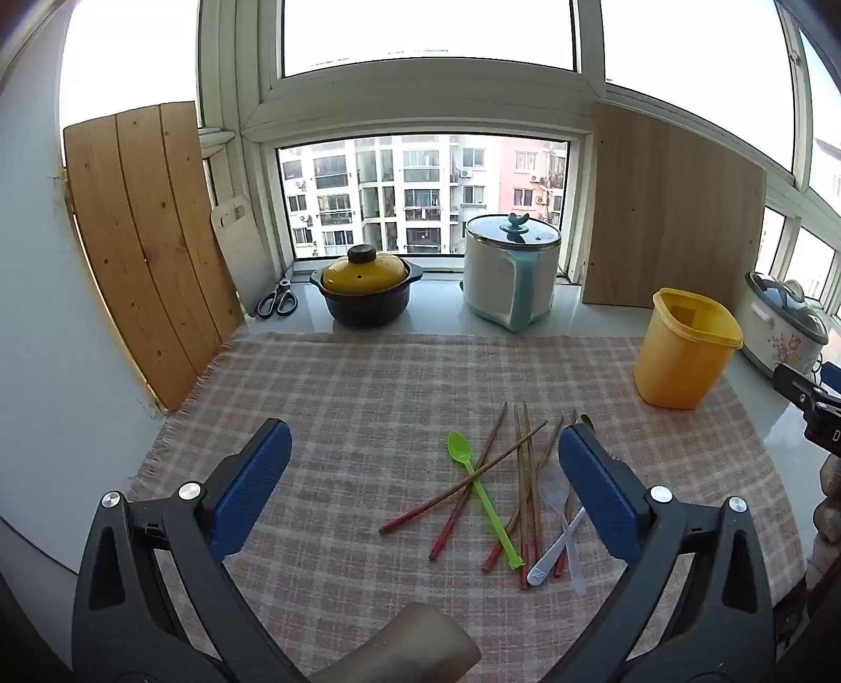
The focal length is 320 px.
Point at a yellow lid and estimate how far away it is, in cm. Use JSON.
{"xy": [366, 271], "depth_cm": 51.8}
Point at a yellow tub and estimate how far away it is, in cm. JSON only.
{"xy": [693, 335], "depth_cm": 28.8}
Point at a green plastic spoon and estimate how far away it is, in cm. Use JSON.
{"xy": [460, 449], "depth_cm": 34.7}
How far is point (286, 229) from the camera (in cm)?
69.1
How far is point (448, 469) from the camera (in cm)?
33.3
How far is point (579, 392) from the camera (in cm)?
41.3
